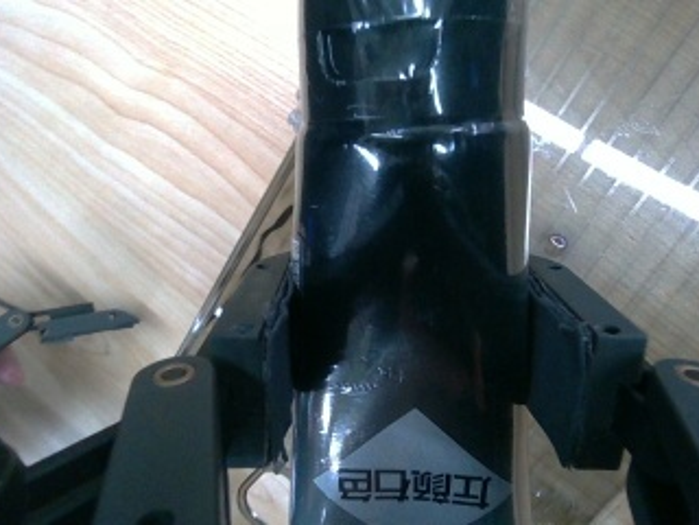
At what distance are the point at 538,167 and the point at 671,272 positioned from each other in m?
0.060

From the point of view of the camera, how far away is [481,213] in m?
0.074

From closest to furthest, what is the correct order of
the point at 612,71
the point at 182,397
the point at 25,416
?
1. the point at 182,397
2. the point at 612,71
3. the point at 25,416

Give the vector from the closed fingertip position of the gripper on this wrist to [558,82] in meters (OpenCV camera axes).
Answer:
(0.065, -0.073, 0.061)

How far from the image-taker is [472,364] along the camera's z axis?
0.251ft

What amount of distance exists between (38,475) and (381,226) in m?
0.056

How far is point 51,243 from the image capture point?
26.0cm

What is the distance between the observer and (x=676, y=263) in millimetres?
166

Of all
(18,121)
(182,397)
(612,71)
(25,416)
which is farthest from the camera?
(25,416)

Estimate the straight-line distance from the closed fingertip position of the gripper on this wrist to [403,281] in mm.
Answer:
37

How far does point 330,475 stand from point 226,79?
0.189 metres

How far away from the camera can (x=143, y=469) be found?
51mm

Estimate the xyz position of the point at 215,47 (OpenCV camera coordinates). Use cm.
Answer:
(-6.1, -9.8, 21.7)

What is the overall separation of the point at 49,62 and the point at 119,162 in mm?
68

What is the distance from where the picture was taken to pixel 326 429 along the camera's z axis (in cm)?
7.9

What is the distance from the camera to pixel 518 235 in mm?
78

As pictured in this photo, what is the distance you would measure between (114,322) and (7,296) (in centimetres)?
10.3

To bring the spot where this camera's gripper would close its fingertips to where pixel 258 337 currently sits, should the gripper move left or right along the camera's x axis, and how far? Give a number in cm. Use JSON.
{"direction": "left", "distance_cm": 2.5}

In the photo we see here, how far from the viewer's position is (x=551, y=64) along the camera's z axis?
0.567 ft

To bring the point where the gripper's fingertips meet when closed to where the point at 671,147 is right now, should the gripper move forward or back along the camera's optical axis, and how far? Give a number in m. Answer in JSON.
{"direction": "forward", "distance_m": 0.051}

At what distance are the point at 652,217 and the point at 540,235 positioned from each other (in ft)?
0.126

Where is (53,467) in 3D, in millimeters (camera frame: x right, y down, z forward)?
(-37, 26, 60)

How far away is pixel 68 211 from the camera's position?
0.254 metres

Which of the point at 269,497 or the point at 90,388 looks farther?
the point at 90,388

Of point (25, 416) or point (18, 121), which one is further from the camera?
point (25, 416)

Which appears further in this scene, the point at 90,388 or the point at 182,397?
the point at 90,388

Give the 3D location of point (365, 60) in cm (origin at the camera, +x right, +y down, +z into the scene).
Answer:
(0.3, -3.1, 7.2)
